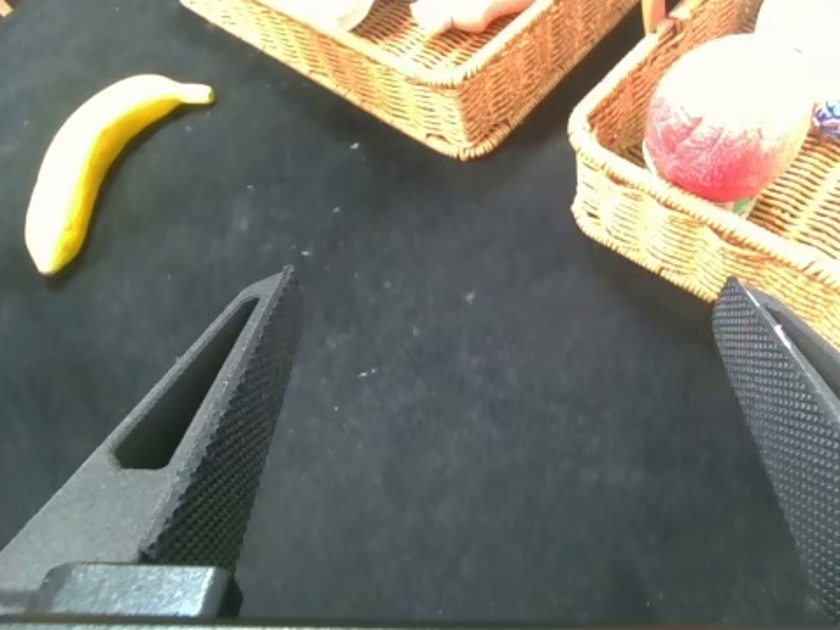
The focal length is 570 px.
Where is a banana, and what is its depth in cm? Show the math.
Location: (144, 97)
Opposite edges: (25, 239), (166, 79)
Size in pixels = √((166 − 25)² + (239 − 79)²) = 213 px
True size ≈ 16.2 cm
Depth = focal length × true size ÷ size in pixels = 570 × 16.2 ÷ 213 = 43.4 cm
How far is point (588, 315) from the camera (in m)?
0.308
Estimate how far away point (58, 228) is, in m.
0.396
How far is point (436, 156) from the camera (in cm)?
38.5
